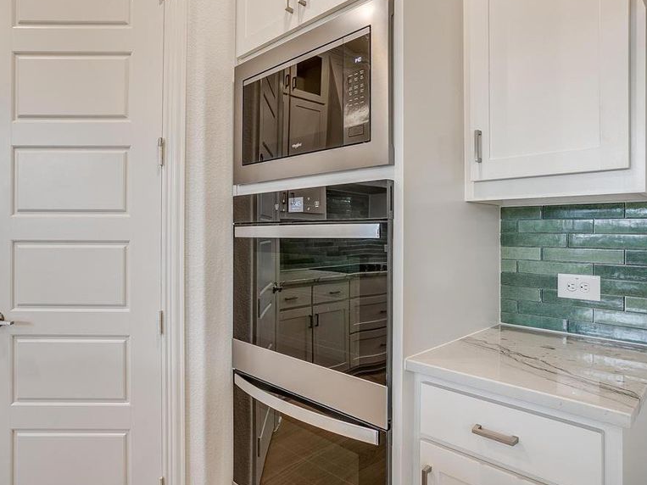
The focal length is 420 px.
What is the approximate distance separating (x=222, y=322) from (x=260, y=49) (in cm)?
104

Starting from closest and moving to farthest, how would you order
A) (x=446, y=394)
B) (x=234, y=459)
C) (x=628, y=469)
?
(x=628, y=469)
(x=446, y=394)
(x=234, y=459)

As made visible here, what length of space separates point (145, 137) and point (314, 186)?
2.39ft

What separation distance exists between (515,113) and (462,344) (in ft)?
2.39

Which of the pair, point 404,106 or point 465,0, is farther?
point 465,0

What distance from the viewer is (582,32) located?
115 centimetres

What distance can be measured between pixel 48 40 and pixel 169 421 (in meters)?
1.49

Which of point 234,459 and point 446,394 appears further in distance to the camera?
point 234,459

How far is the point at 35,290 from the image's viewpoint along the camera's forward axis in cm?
155

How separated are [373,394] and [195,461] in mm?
865

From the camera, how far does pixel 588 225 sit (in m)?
1.41

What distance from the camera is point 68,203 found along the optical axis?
156cm

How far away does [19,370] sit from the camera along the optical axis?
1.55 meters

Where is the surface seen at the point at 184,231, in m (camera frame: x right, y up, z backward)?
(-0.52, 0.04, -1.58)

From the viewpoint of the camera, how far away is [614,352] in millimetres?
1253

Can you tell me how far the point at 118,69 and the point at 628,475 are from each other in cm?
195

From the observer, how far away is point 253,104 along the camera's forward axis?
5.16ft

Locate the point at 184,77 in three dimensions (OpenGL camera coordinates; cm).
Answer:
(-52, 62, -158)

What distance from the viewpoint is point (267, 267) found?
149cm

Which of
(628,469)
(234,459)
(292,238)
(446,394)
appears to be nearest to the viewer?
(628,469)

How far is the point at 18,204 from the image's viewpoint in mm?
1547

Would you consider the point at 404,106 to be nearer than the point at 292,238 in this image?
Yes

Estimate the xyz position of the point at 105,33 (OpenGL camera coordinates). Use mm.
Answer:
(-820, 786, -1581)
